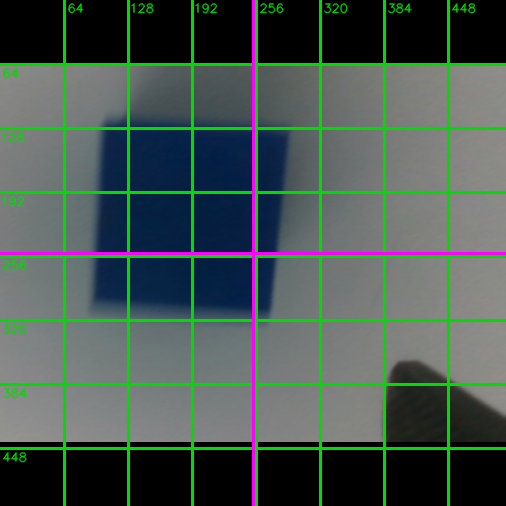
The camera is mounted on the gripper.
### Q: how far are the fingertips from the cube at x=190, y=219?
6.5 cm

